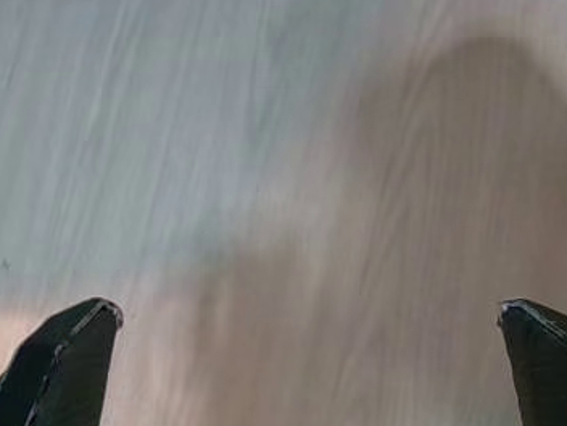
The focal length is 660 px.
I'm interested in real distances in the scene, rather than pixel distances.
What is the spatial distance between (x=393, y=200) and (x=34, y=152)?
1.091 feet

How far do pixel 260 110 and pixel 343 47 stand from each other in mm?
84

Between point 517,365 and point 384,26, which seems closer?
point 517,365

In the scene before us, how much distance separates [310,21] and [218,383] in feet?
0.99

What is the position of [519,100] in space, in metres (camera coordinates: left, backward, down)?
(-0.170, -0.483, -0.081)

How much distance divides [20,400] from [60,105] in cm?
56.9

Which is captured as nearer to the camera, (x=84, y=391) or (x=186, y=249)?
(x=84, y=391)

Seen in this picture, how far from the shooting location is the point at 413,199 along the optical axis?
19.40 inches

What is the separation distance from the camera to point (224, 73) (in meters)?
0.56

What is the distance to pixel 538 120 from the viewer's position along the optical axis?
1.559 ft

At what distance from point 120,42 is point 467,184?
0.34 metres

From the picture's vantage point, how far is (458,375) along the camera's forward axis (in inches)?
17.98

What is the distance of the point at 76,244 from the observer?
0.57 metres

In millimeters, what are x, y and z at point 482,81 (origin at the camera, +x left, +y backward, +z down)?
(-147, -493, -97)

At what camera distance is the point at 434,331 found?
1.538 feet

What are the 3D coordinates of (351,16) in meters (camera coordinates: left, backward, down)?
(-0.055, -0.539, -0.159)

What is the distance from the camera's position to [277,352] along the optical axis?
0.50 m

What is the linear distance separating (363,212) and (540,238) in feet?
0.41

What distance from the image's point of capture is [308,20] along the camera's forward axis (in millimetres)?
550

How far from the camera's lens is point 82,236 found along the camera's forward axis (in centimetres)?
56.6
